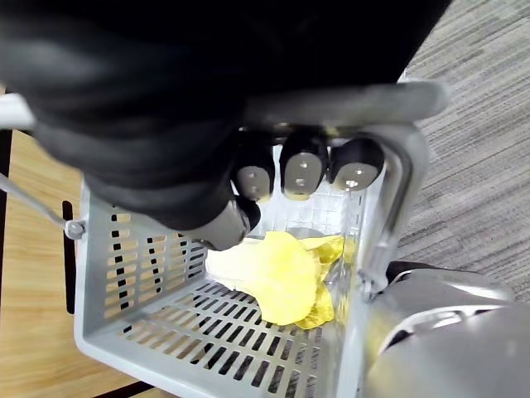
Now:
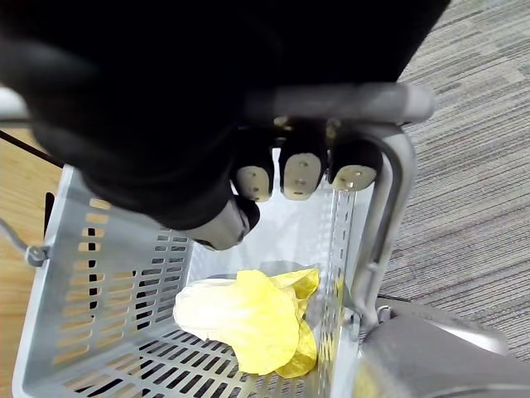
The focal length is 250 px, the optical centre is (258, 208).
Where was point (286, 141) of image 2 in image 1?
on the gripper
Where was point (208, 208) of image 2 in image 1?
on the gripper
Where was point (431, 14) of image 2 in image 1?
on the gripper
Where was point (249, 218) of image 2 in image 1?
on the gripper
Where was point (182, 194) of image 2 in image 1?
on the gripper
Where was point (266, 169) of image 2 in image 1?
on the gripper
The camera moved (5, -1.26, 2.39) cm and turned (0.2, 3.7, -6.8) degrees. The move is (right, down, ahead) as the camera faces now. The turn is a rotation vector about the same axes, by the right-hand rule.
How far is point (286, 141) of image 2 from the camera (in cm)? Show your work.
Match in image 1: it moves with the camera, so can't triangulate
Estimated depth ~ 8.0 cm
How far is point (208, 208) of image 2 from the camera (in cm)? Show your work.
Match in image 1: it moves with the camera, so can't triangulate
Estimated depth ~ 7.5 cm
